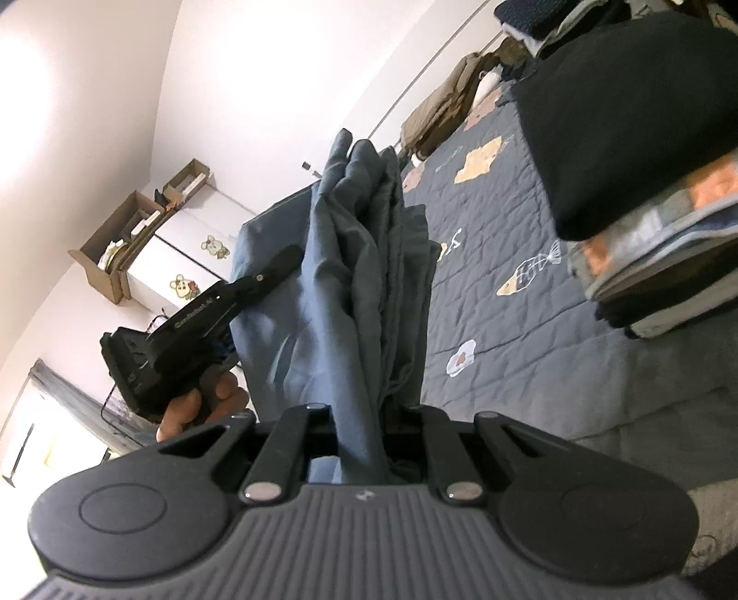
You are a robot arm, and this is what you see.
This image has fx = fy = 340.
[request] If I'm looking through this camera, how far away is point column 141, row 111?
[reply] Roughly 1.87 metres
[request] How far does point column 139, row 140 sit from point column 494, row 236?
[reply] Roughly 2.86 metres
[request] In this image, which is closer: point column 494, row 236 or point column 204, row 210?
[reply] Point column 494, row 236
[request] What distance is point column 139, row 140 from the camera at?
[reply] Roughly 2.11 metres
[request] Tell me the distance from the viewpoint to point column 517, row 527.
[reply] Roughly 0.04 metres
